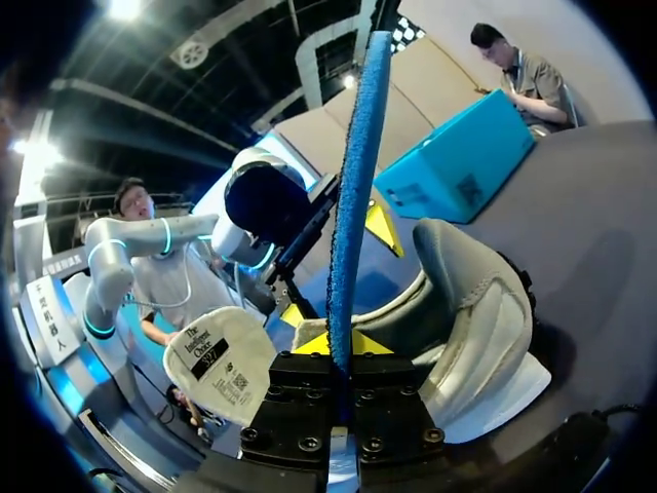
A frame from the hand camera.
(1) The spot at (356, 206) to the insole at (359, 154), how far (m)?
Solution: 0.016 m
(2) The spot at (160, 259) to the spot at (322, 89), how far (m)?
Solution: 5.575 m
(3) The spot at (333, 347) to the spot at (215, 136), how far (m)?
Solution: 5.427 m
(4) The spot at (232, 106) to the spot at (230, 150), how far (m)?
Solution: 1.344 m
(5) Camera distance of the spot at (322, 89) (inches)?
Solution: 170.9 in
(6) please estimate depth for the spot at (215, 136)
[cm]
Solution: 377.8 cm
